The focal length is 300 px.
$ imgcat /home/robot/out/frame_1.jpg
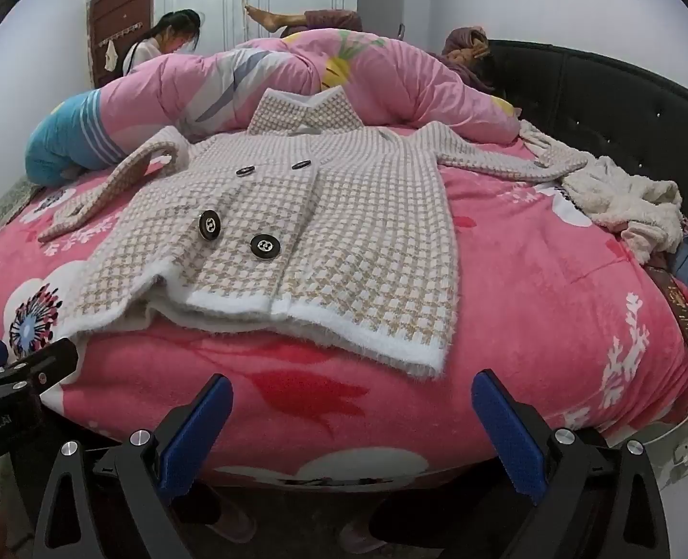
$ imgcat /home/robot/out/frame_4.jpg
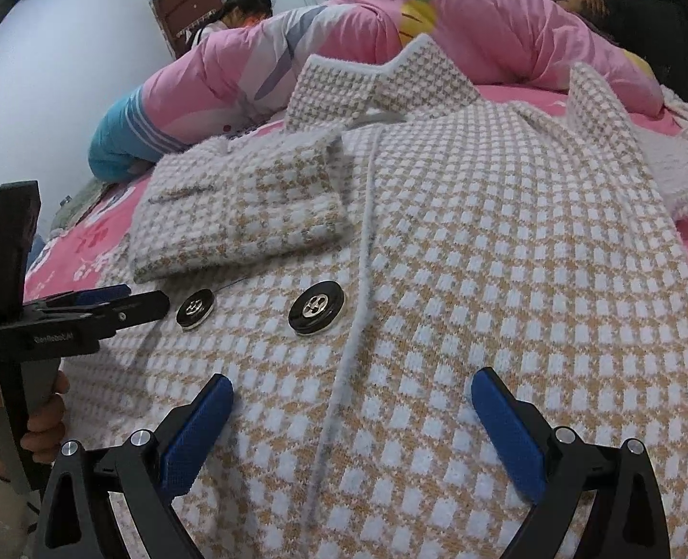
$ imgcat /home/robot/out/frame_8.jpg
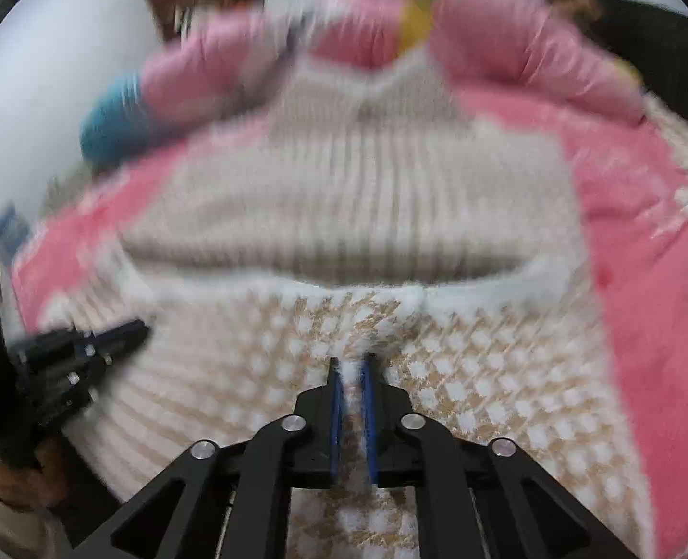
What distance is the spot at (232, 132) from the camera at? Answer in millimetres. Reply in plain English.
The depth is 498 millimetres.
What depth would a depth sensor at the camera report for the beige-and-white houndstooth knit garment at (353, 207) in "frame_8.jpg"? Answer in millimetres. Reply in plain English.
Maybe 179 millimetres.
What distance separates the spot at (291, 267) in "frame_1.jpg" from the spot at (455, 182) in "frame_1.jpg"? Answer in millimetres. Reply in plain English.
Somewhere around 320 millimetres.
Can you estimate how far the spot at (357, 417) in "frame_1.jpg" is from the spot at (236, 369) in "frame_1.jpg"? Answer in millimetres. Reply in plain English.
Looks like 93 millimetres.
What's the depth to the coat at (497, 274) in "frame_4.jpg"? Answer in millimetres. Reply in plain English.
The coat at (497, 274) in "frame_4.jpg" sits about 128 millimetres away.
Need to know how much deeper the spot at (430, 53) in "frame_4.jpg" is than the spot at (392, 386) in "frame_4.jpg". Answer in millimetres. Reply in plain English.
It's 168 millimetres farther away.
